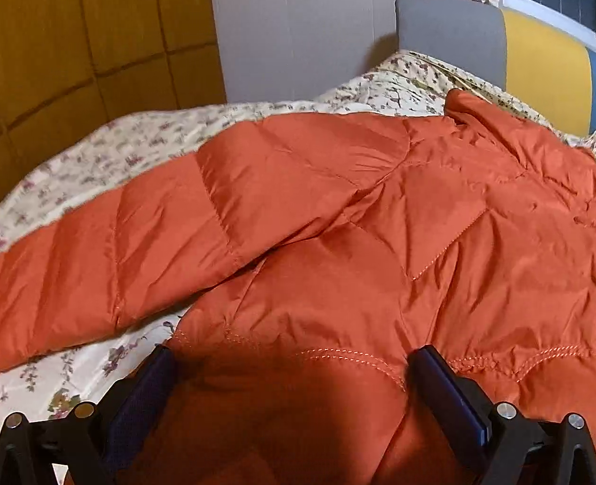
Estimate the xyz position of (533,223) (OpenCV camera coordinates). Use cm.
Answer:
(13.7, -1.5, 13.0)

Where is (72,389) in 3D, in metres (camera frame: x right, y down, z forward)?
(-0.120, 0.074, 0.105)

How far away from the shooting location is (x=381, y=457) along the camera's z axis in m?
0.072

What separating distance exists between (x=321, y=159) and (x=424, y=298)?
0.111m

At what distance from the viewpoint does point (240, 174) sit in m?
0.171

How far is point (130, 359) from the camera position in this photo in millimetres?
123

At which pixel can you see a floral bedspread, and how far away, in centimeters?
[73, 174], 36.6 centimeters

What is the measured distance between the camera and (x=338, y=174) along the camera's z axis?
167 millimetres

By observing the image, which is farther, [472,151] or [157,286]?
[472,151]

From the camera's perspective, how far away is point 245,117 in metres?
0.390

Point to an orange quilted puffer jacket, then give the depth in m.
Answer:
(390, 245), 0.126 m

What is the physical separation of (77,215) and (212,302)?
16.3cm

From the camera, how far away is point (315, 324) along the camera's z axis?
0.343ft

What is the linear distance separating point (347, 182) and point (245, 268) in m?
0.072

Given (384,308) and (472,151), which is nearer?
(384,308)

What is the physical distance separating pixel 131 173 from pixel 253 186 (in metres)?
0.243

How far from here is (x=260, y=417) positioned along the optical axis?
0.277 feet

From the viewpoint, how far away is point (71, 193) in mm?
312

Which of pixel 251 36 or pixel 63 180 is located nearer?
pixel 63 180

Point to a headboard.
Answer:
[532,60]
